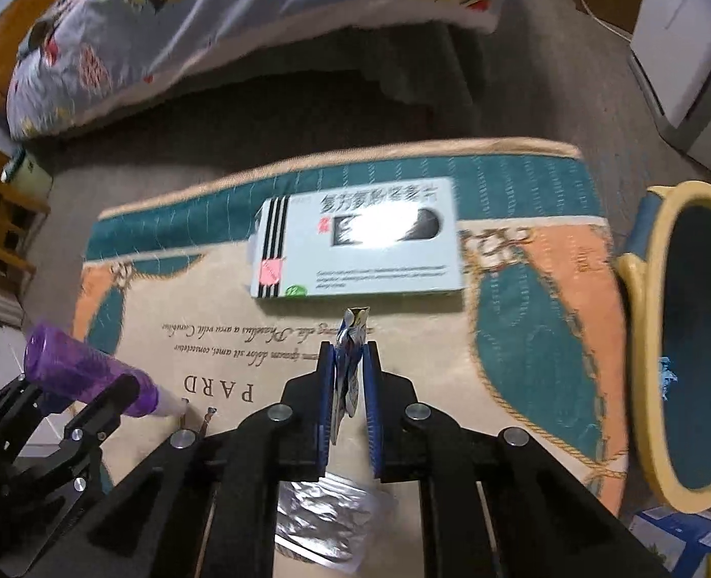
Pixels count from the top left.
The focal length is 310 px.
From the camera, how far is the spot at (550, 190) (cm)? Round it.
approx. 18 centimetres
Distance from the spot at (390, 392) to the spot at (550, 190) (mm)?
approx. 182 millimetres
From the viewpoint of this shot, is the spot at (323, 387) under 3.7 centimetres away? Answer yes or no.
no
